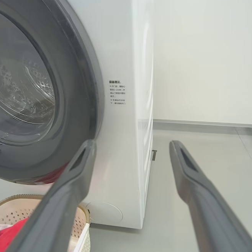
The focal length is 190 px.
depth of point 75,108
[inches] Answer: 11.9 in
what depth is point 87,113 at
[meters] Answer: 0.297 m
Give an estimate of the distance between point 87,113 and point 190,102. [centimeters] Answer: 70.0 cm
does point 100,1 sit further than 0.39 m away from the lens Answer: no
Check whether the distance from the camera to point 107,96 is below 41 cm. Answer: yes
